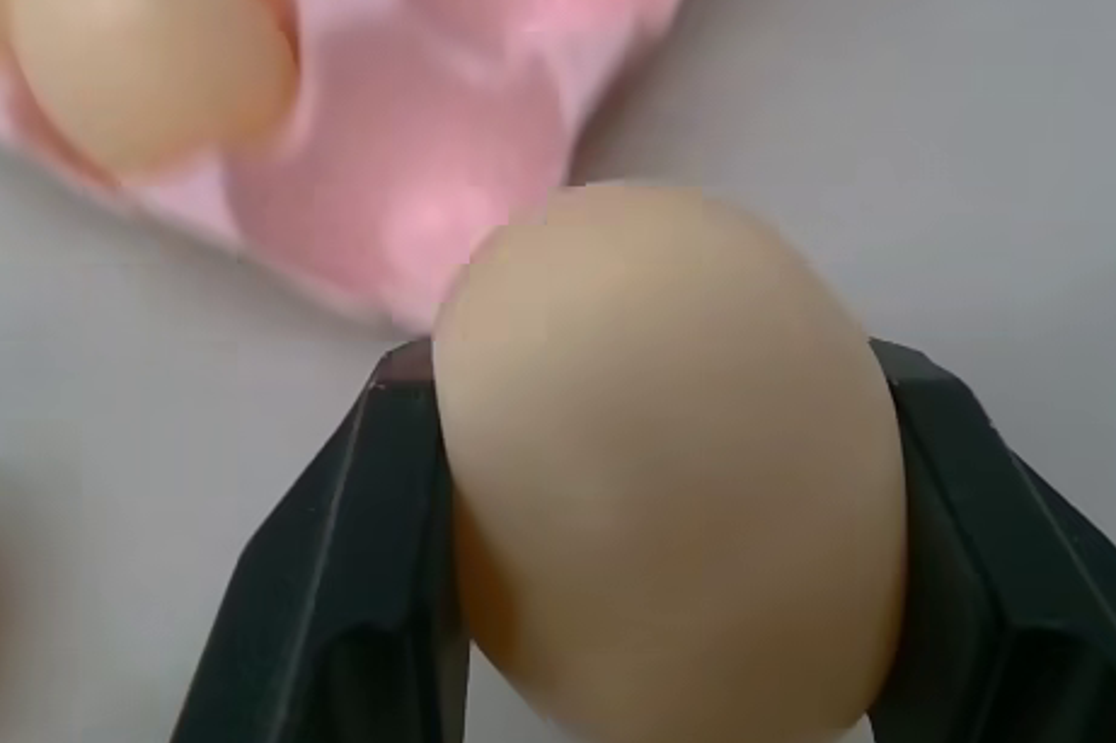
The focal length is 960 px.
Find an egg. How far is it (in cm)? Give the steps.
Location: (669, 417)
Opposite edges: (455, 510), (900, 457)
Span in the image = sqrt((900 - 455)^2 + (510 - 457)^2) = 448 px
Real span ≈ 3.4 cm
Distance = focal length * real span / span in the image = 960 * 3.4 / 448 = 7.3 cm
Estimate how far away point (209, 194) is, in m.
0.138
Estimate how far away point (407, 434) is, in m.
0.074
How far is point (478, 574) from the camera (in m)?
0.073
